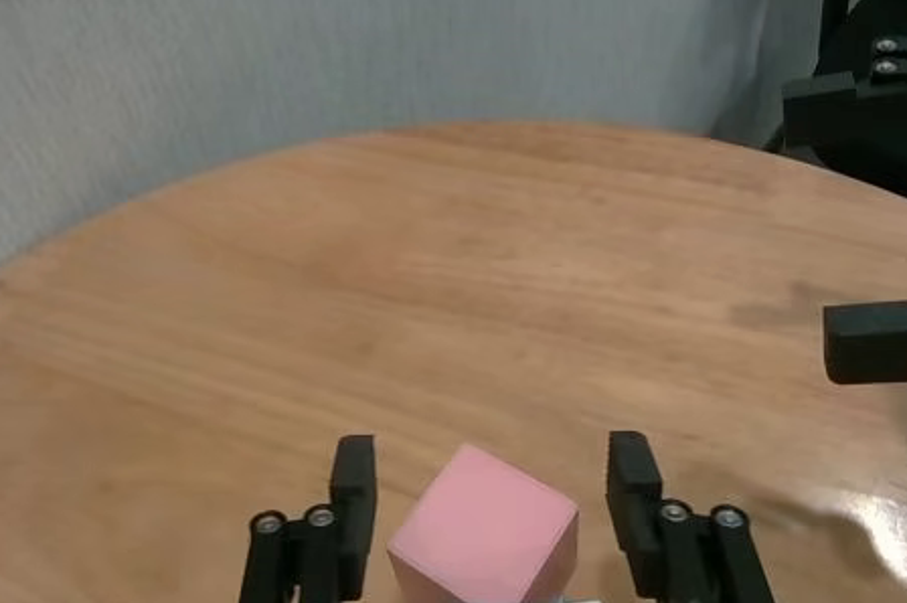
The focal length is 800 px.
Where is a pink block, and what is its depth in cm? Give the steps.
Pixel: (482, 541)
Edge pixels: (398, 531), (578, 519)
Size in pixels = √((578 - 398)² + (531 - 519)²) = 180 px
True size ≈ 3.8 cm
Depth = focal length × true size / size in pixels = 800 × 3.8 / 180 = 16.9 cm
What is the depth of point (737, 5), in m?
1.12
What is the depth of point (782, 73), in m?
1.31
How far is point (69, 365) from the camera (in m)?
0.34
